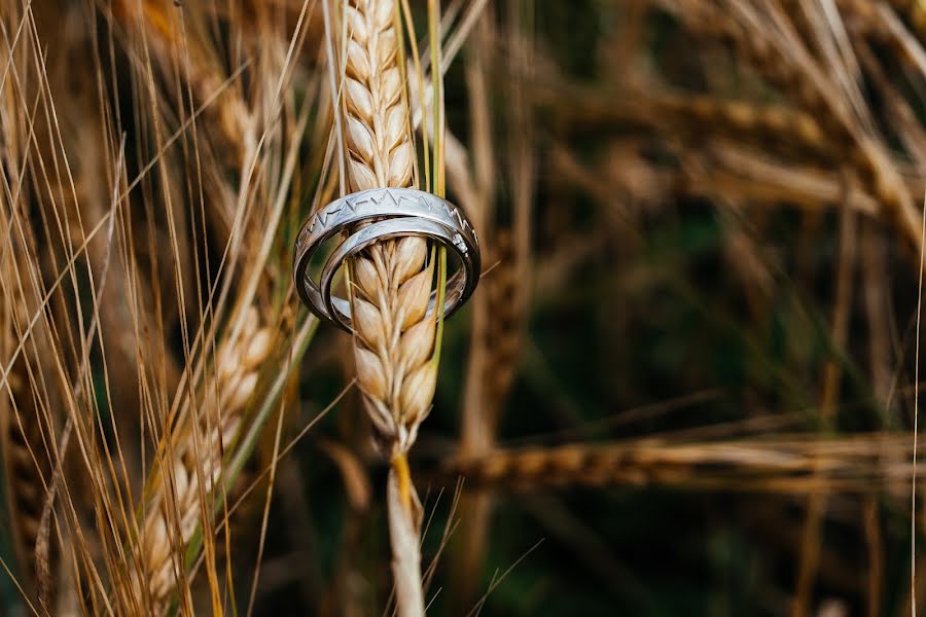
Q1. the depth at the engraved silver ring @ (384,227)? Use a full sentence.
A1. From the viewpoint of this photo, the engraved silver ring @ (384,227) is 13.5 cm away.

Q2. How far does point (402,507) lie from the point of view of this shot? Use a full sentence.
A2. The distance from the camera to point (402,507) is 14.3 cm.

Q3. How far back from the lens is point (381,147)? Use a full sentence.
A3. The distance between the lens and point (381,147) is 13.8 cm.

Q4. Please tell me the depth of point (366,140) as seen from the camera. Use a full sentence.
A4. The image puts point (366,140) at a depth of 13.9 cm.

